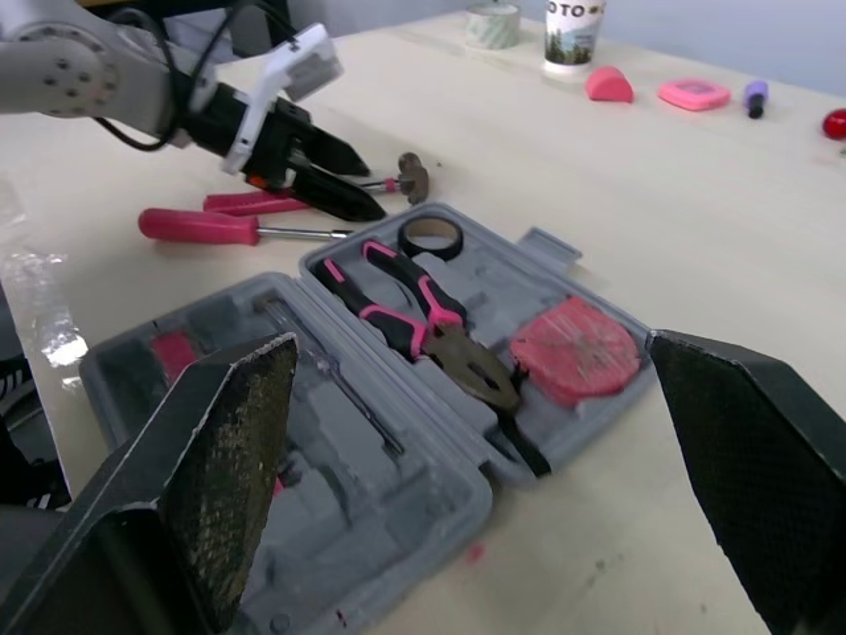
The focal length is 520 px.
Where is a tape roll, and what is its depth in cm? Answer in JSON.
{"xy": [492, 23], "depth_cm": 71.0}
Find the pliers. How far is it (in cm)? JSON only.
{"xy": [463, 357], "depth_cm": 26.4}
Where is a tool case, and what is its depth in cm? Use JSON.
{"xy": [386, 495], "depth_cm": 21.2}
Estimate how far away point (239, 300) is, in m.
0.30
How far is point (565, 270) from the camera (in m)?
0.32
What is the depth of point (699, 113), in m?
0.56
